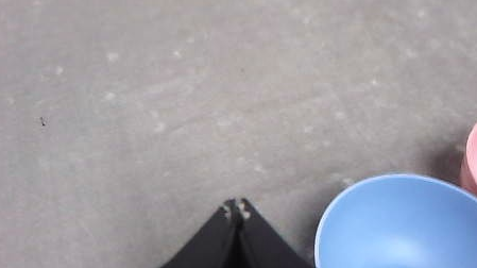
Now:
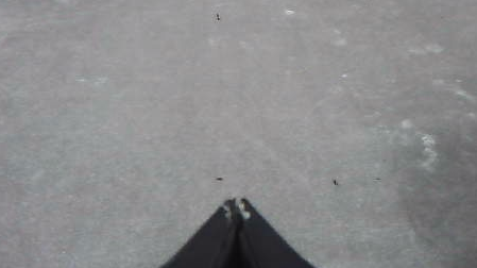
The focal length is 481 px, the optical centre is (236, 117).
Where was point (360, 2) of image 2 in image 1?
[172, 63]
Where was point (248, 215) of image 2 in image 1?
on the gripper
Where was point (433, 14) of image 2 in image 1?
[234, 65]
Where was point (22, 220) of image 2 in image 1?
out of view
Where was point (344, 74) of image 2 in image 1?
[165, 170]
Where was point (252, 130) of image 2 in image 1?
[93, 267]
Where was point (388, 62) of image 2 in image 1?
[199, 142]
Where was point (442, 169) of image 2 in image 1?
hidden
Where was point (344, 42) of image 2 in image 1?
[162, 125]
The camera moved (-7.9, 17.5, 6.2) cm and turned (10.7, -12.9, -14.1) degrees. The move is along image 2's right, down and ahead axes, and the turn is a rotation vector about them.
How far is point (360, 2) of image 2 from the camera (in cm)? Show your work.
In image 1: (172, 63)
Lens distortion: small
Corrected for the turn = (172, 63) rotated by (-10.7, 12.9, 14.1) degrees = (284, 152)
Parallax in y = 152 − 2 = 150 px
Pixels from centre = 152 − 117 = 35 px
Depth = (focal length × move down − pixels from centre × move ahead) ÷ parallax = (481 × 17.5 − 35 × 6.2) ÷ 150 = (8417.5 − 217) ÷ 150 = 8200.5 ÷ 150 = 54.7 cm
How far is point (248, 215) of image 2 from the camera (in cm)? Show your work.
In image 1: it moves with the camera, so can't triangulate
Depth ≈ 11.9 cm
